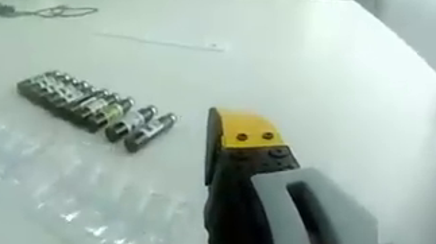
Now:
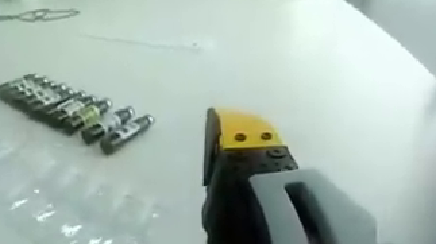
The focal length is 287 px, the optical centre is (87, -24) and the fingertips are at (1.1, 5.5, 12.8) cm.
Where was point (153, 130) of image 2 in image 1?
[177, 128]
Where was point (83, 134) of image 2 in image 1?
[106, 132]
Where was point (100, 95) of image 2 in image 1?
[123, 93]
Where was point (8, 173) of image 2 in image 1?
[31, 171]
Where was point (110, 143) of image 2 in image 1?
[134, 141]
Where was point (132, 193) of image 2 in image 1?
[158, 191]
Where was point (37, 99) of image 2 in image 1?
[59, 96]
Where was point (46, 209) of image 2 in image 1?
[72, 208]
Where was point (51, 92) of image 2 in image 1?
[74, 89]
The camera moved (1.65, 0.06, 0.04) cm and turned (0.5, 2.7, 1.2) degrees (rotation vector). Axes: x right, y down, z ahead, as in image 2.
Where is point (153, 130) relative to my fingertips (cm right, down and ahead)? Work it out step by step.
Same point in image 1: (177, 128)
Lens distortion: too large to triangulate
Estimated depth ≈ 27.5 cm
Right of the camera ≈ 7.3 cm
Down from the camera ≈ 16.9 cm
From the fingertips = (right, down, depth) - fingertips = (7.3, 16.9, 27.5) - (1.1, 5.5, 12.8) = (6.2, 11.4, 14.7) cm
If I closed now, would that point be between the fingertips? no
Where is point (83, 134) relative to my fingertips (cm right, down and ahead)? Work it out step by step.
Same point in image 1: (106, 132)
Lens distortion: too large to triangulate
Estimated depth ≈ 26.8 cm
Right of the camera ≈ -0.5 cm
Down from the camera ≈ 16.6 cm
From the fingertips = (right, down, depth) - fingertips = (-0.5, 16.6, 26.8) - (1.1, 5.5, 12.8) = (-1.6, 11.1, 14.0) cm
If I closed now, would that point be between the fingertips? no
